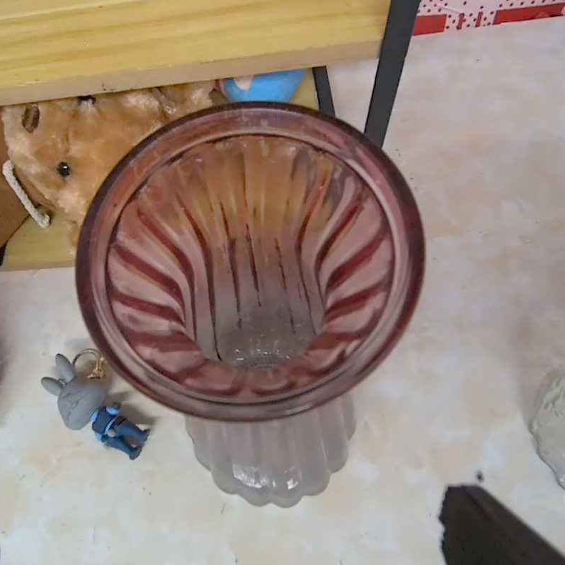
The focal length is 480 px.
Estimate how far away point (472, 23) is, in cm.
49.8
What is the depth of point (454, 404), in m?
0.31
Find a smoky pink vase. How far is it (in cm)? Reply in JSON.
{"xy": [249, 257], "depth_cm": 19.1}
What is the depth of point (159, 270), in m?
0.16
